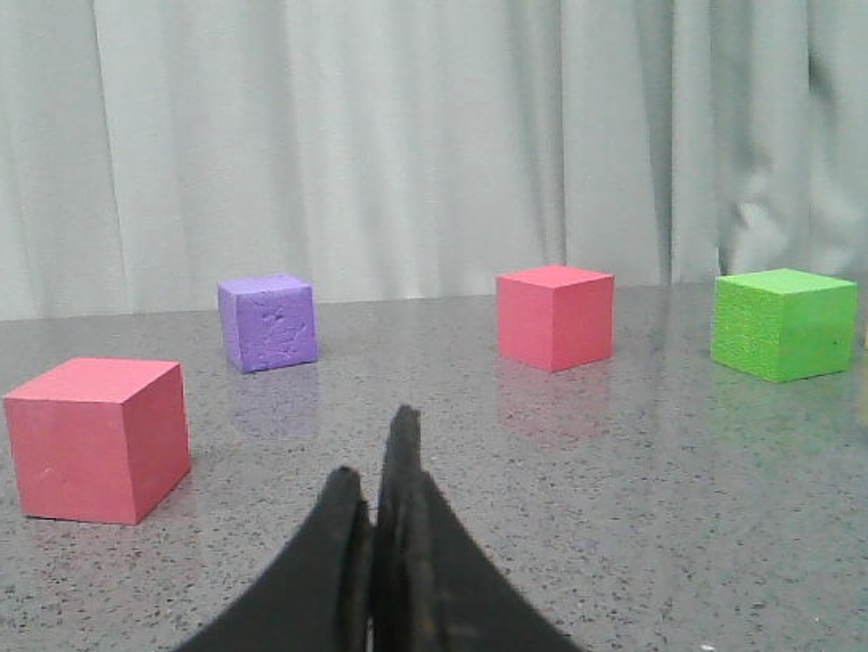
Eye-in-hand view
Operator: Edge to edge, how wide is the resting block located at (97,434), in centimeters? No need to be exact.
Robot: 8
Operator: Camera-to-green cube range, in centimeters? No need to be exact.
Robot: 50
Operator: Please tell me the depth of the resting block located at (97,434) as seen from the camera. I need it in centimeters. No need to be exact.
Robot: 35
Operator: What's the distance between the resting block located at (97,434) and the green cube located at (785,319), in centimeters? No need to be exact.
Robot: 41
